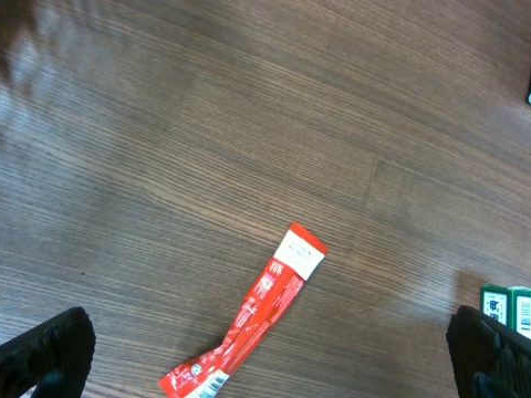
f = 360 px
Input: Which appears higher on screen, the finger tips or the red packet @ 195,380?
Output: the finger tips
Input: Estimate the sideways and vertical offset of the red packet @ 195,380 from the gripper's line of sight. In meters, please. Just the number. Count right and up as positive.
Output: (-0.051, -0.142)
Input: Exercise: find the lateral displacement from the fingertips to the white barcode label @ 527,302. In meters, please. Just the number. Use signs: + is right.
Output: 0.205
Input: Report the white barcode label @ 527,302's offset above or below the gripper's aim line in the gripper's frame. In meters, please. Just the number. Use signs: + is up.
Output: -0.127
